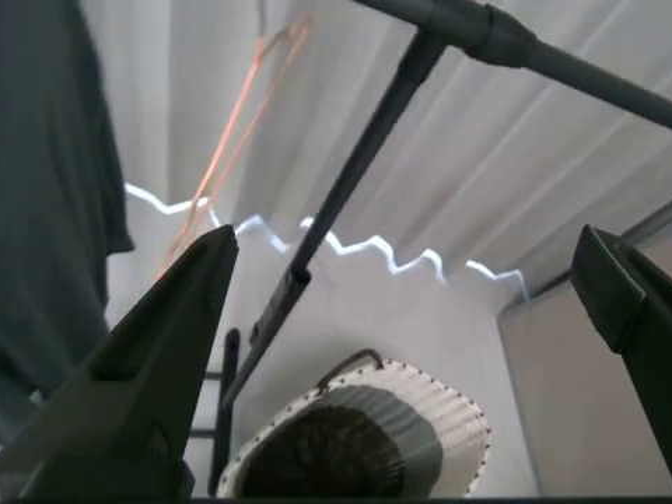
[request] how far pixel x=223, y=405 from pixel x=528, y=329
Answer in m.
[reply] 1.00
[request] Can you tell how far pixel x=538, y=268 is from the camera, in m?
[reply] 1.65
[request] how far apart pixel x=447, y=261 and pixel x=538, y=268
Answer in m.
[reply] 0.37
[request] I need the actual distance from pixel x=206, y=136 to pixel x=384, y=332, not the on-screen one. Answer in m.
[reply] 0.77
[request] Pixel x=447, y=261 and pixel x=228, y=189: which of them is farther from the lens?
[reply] pixel x=447, y=261
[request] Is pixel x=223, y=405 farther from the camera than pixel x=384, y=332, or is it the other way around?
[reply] pixel x=384, y=332
